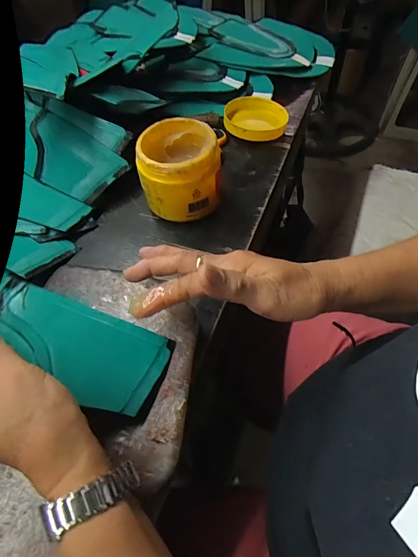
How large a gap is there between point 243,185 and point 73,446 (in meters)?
0.36

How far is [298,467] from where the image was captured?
1.051 feet

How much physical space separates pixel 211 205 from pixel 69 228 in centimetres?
17.1

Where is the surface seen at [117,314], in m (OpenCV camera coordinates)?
(-0.089, 0.035, 0.349)

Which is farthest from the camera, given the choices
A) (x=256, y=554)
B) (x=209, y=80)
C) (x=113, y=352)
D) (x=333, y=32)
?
(x=333, y=32)

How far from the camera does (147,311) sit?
0.882 ft

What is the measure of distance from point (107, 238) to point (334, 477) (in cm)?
33.7

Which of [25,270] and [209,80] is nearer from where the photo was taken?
[25,270]

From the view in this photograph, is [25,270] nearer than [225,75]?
Yes

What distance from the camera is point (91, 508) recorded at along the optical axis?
20.5cm

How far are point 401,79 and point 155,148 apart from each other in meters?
1.56

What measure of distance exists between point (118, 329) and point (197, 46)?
54.9 cm

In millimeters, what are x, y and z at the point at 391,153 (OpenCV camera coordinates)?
(802, -546, 1577)

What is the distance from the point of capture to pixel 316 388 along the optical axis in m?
0.35

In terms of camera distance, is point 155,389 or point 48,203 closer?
point 155,389

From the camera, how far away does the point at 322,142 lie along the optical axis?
5.386ft

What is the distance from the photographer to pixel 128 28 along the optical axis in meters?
0.62

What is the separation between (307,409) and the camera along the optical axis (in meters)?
0.36

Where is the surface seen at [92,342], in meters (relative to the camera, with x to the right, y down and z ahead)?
(-0.096, 0.053, 0.298)

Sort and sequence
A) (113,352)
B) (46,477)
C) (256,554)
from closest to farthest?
(46,477) < (113,352) < (256,554)

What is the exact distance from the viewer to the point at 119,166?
45.5 cm

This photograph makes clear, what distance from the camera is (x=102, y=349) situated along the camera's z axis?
0.30 m

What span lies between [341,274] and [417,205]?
0.57 m
